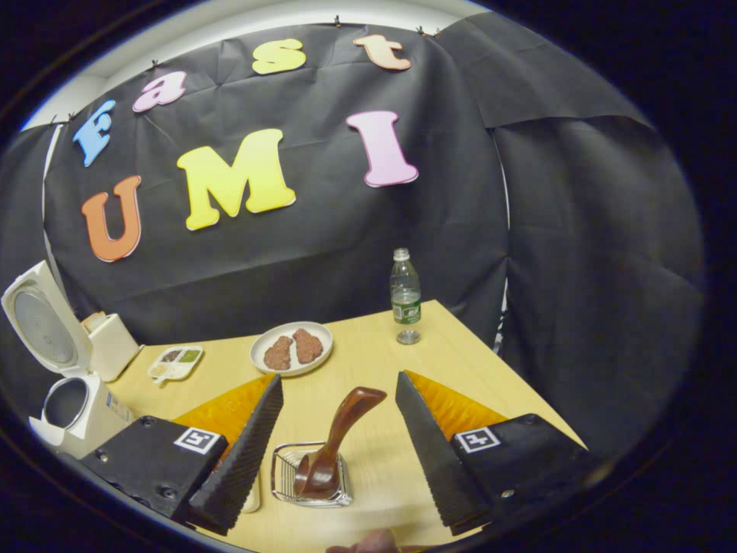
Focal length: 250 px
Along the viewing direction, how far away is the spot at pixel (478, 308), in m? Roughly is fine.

Its depth is about 0.89 m.

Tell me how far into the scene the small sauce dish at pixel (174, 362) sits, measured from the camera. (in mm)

It's roughly 469 mm from the lens.

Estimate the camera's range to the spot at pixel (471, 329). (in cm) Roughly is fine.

Close to 92 cm.

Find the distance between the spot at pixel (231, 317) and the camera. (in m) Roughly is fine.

Around 0.69 m.

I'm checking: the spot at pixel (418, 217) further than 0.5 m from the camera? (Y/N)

Y

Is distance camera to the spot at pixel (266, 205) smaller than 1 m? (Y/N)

Y

